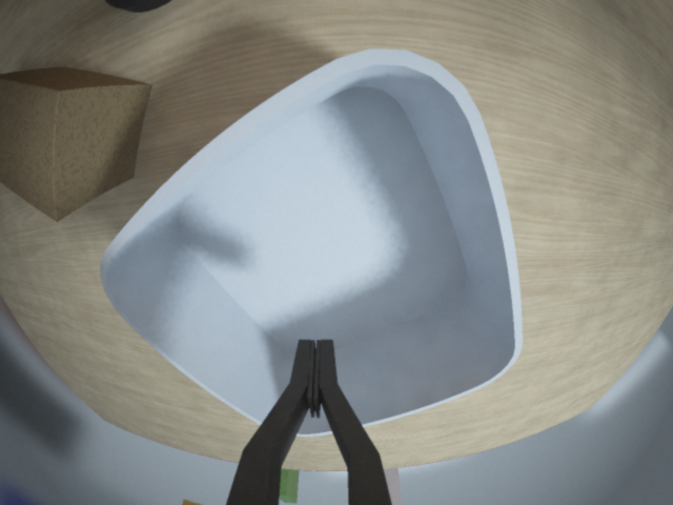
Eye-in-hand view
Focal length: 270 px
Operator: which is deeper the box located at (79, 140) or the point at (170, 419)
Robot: point at (170, 419)
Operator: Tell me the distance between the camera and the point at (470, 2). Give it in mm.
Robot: 98
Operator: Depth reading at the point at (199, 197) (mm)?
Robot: 163
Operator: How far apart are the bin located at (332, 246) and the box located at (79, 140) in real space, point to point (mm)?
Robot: 171
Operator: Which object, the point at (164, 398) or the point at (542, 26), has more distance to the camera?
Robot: point at (164, 398)
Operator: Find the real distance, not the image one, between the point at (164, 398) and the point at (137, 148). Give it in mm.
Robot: 384
